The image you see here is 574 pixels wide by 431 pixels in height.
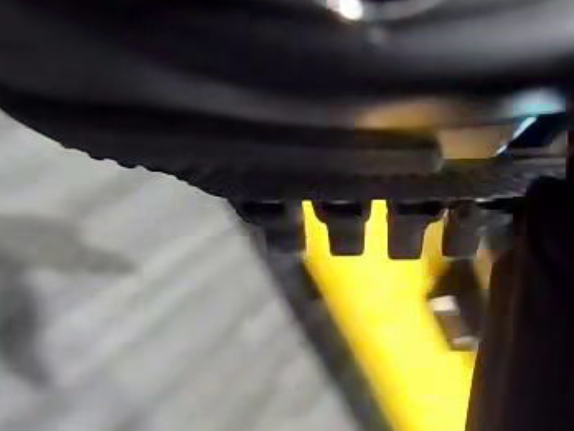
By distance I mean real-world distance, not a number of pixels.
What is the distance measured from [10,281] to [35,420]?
0.563 feet

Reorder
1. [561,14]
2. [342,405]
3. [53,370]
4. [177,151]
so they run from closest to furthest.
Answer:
1. [561,14]
2. [177,151]
3. [53,370]
4. [342,405]

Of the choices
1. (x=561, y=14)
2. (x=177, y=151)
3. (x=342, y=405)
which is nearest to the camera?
(x=561, y=14)

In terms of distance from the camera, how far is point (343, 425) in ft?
2.965

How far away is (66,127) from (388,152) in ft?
0.120

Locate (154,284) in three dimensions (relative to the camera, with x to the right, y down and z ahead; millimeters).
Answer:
(-188, 103, 750)

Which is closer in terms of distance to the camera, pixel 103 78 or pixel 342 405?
pixel 103 78

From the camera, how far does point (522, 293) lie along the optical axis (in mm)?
57

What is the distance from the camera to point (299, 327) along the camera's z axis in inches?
34.68

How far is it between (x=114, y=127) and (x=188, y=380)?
29.37 inches

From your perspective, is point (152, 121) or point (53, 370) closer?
point (152, 121)

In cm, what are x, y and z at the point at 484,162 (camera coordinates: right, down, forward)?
(2.9, -0.8, 7.0)

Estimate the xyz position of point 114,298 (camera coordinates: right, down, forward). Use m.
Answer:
(-0.231, 0.116, 0.716)

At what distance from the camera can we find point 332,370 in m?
0.907

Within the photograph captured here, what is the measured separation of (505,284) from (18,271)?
2.281 ft

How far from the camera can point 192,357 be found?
2.494 feet

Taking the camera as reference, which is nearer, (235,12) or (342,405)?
(235,12)

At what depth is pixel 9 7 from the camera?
53mm

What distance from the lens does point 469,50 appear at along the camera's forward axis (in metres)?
0.047

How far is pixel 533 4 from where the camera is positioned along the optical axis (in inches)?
1.70

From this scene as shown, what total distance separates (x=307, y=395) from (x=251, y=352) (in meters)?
0.145

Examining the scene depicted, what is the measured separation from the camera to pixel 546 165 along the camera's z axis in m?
0.068

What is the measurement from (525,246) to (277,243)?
0.071m
